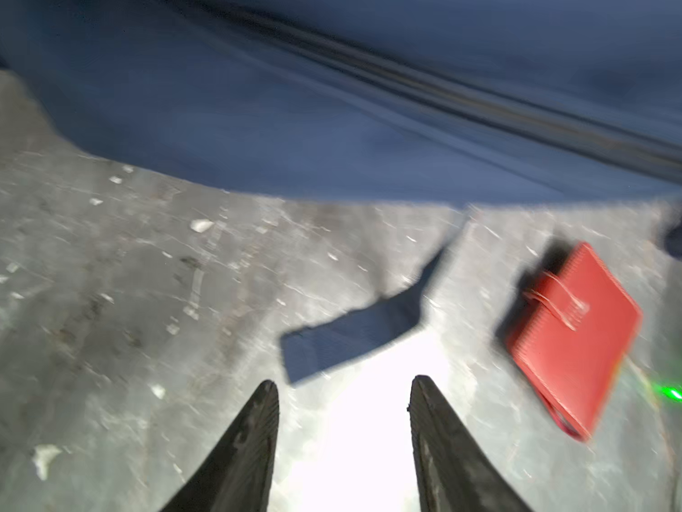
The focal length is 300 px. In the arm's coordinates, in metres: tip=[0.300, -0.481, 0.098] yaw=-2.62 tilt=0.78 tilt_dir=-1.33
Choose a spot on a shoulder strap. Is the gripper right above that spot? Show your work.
Shoulder strap: at (353, 340)
Where the gripper would land: (306, 369)
Error right in the picture: about 0.026 m
Error up in the picture: about 0.014 m
Picture right, in the arm's axes = (cos(yaw), sin(yaw)) = (cos(-2.62), sin(-2.62)) = (-0.867, -0.498)
Picture up, in the arm's axes = (-sin(yaw), cos(yaw)) = (0.498, -0.867)
Move = error right * picture right + error up * picture up = 0.026 * (-0.867, -0.498) + 0.014 * (0.498, -0.867) = (-0.016, -0.025) m
New position = tip + move = (0.300, -0.481) + (-0.016, -0.025) = (0.284, -0.506) m
Distance to move = sqrt((-0.016)^2 + (-0.025)^2) = 0.030 m
Lined up (within 0.02 m)? 0.030 >= 0.02, so no
